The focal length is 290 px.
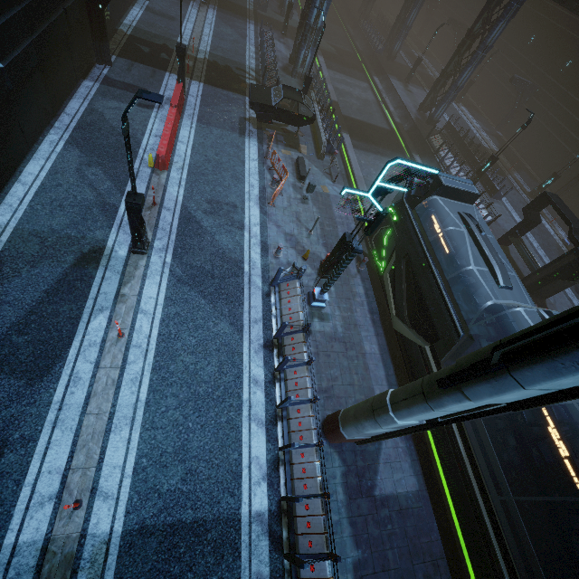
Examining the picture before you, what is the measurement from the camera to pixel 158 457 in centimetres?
771

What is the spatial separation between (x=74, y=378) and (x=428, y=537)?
37.2 feet

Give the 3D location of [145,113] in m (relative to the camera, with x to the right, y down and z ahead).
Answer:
(-7.65, -9.33, 15.34)

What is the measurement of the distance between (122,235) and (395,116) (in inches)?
1087

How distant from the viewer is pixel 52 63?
12.5 m

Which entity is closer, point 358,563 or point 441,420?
point 441,420

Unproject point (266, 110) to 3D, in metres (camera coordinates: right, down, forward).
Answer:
(-1.31, -10.14, 16.42)

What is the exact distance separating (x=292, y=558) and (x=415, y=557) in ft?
13.2

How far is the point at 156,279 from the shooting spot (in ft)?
34.3

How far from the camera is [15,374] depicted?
7.71 meters

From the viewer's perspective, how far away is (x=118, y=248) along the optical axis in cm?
1063

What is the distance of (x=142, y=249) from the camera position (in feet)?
34.6

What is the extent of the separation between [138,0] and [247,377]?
3050cm

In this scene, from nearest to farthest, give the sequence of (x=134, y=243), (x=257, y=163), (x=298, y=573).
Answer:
(x=298, y=573), (x=134, y=243), (x=257, y=163)

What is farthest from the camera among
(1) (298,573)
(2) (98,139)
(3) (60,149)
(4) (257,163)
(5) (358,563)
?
(4) (257,163)

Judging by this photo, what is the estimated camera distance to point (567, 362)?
3584 millimetres

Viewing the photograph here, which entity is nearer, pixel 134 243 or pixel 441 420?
pixel 441 420

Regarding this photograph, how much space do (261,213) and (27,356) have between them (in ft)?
32.9

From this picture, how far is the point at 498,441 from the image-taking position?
952 centimetres

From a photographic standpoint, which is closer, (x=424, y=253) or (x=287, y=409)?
(x=287, y=409)

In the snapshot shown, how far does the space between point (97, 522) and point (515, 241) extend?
24450 millimetres

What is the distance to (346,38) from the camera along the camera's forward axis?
39594 mm

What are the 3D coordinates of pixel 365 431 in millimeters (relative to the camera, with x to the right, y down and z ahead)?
(1964, 3705, 7527)
